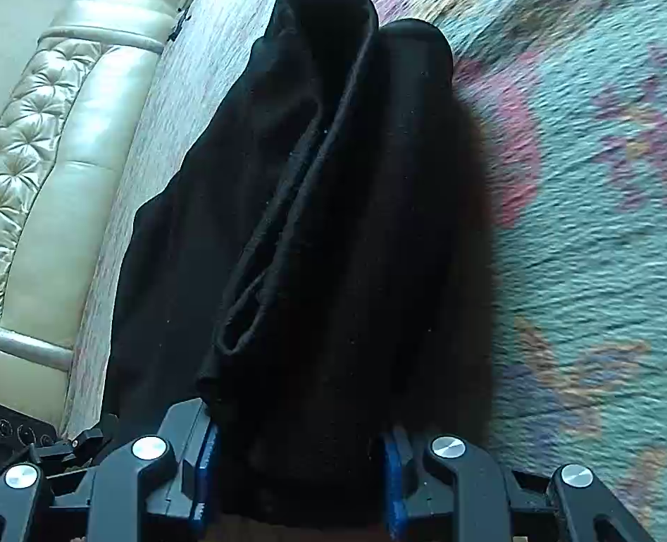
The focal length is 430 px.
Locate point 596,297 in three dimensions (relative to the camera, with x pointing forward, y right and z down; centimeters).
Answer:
(10.5, 7.4, 0.8)

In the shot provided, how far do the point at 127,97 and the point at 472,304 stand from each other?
1.719 m

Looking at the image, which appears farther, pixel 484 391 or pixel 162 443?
pixel 484 391

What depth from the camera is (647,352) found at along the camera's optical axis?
0.088 metres

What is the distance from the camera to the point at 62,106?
1367 millimetres

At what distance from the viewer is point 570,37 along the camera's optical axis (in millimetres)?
125

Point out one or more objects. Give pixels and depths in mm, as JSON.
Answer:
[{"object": "cream tufted headboard", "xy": [33, 196], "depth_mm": 1233}, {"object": "pants", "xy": [315, 224], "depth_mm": 109}]

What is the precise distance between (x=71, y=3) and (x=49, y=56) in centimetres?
39.4

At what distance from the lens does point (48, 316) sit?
1.135 meters

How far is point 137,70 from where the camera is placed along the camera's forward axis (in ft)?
4.980

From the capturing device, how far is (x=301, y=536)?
0.178 m

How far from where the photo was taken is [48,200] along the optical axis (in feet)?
4.093

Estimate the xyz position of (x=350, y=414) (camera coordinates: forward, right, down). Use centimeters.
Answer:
(9.9, 0.4, 3.4)

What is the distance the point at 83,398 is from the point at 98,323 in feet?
0.625

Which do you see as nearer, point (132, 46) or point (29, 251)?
point (29, 251)

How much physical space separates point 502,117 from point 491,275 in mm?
61

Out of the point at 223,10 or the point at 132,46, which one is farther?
the point at 132,46

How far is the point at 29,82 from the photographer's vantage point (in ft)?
4.397
